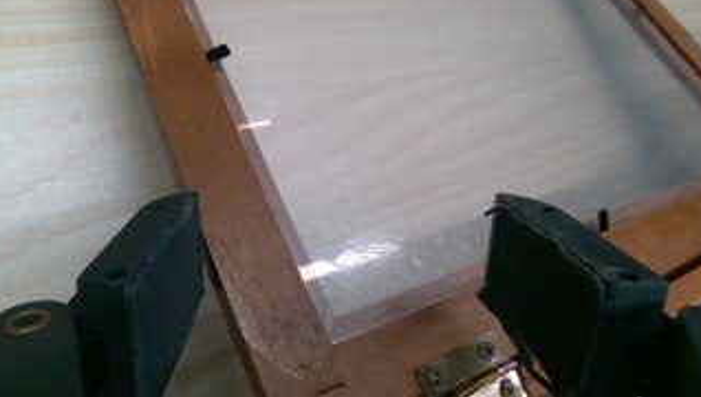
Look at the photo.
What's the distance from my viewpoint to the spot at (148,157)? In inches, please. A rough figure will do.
approx. 5 inches
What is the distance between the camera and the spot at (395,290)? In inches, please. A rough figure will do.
approx. 6 inches
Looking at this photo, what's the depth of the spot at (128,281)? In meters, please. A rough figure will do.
approx. 0.06 meters
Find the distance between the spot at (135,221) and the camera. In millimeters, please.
approx. 77 millimeters
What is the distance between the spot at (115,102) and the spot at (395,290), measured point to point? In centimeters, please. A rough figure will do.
approx. 11 centimeters
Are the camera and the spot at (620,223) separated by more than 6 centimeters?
yes
